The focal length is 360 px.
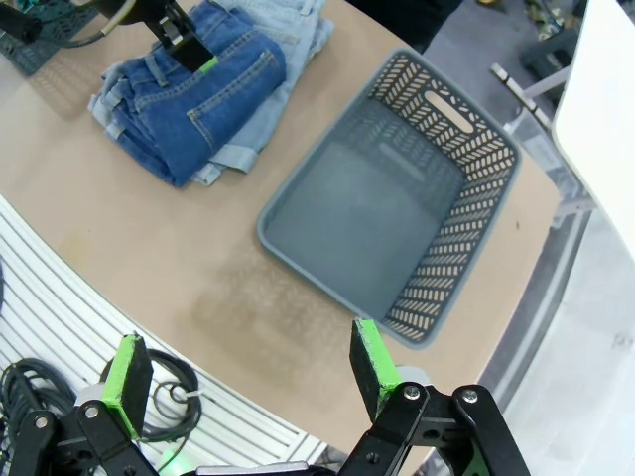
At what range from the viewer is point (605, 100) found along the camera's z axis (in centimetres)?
69.7

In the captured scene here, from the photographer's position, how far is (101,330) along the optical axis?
524 millimetres

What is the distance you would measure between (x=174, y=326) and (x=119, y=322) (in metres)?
0.189

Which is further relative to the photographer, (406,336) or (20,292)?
(20,292)

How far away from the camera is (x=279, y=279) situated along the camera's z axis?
458 mm

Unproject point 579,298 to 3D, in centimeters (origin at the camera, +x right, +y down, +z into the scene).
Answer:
(131.4, 26.6, 146.1)

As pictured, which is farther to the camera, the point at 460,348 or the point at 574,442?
the point at 574,442

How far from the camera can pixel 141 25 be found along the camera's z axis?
441mm

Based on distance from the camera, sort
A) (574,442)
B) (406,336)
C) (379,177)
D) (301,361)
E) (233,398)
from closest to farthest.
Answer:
(406,336) < (301,361) < (379,177) < (233,398) < (574,442)

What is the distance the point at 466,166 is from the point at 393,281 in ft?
0.696

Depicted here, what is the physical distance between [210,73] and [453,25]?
1.849m

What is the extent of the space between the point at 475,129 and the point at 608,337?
1.389 metres

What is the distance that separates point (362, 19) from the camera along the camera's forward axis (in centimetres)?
52.3

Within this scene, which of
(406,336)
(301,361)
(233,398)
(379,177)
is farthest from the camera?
(233,398)

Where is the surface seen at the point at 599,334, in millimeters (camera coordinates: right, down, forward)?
(1253, 395, 1219)

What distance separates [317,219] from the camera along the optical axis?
0.473 meters

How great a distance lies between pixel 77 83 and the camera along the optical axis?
1.357 ft

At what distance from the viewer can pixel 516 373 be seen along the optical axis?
151.1cm

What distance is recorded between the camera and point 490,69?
5.494 feet

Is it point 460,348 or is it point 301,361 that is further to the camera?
point 460,348

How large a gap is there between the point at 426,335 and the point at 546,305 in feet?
5.413

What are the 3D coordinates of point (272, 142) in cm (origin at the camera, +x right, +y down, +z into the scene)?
(-6.3, -14.0, 47.1)

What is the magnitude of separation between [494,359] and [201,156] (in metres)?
1.632
